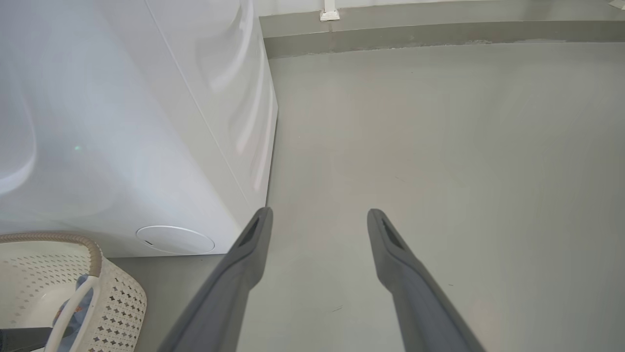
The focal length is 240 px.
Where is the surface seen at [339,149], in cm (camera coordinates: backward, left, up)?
(-54.8, -6.1, 6.2)

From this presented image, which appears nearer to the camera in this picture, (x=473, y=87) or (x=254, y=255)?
(x=254, y=255)

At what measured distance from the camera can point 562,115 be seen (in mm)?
546

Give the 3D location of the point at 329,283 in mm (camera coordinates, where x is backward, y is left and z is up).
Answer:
(-366, -25, -164)

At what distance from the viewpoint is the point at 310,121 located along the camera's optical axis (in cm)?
62.1

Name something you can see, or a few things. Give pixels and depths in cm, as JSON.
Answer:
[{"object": "round white cover", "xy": [175, 240], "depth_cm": 34.9}, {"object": "skirting wall", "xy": [439, 33], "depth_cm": 79.2}]

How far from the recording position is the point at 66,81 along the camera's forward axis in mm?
152

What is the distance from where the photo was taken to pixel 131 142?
0.20 m

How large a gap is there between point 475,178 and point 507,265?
6.71 inches

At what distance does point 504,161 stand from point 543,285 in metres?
0.25

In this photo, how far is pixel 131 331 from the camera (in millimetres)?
328

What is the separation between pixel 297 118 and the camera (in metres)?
0.64

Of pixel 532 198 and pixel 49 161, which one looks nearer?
pixel 49 161

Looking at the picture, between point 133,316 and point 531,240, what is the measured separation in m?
0.62

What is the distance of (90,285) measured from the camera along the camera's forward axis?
0.846ft

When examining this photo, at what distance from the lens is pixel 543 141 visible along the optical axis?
0.50 meters

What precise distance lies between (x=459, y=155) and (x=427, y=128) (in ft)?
0.33

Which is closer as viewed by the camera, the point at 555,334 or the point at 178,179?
the point at 178,179
